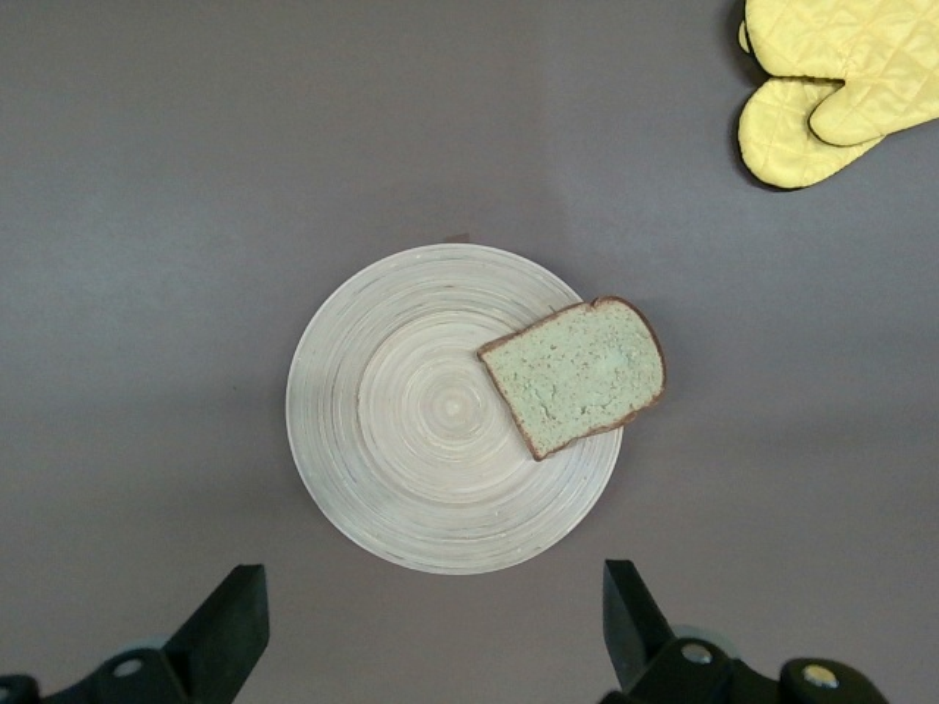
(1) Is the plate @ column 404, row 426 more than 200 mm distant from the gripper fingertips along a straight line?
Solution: yes
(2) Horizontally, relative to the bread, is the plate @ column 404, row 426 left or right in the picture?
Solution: left
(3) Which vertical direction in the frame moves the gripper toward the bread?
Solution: up
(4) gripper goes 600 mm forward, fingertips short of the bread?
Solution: no
